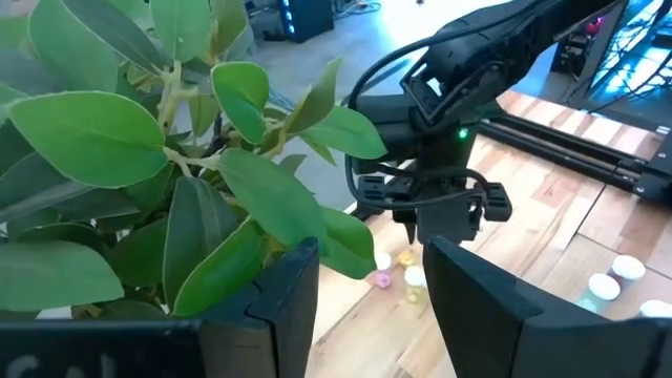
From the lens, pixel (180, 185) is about 9.2 cm away.
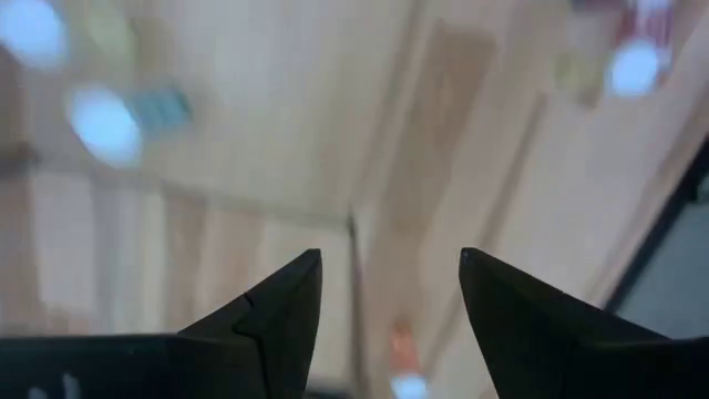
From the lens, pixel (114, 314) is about 31.8 cm away.
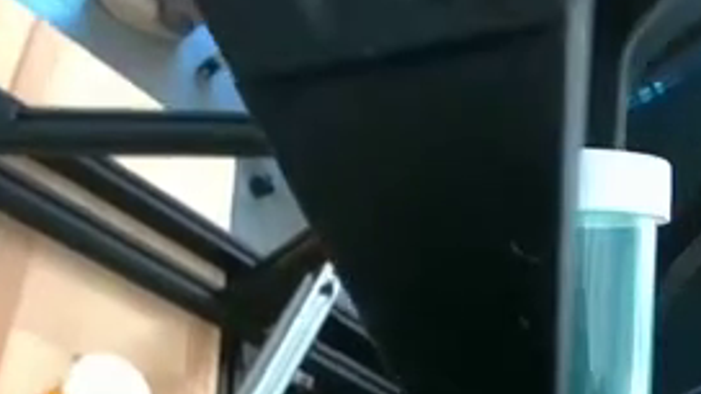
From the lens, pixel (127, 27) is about 221.1 cm away.
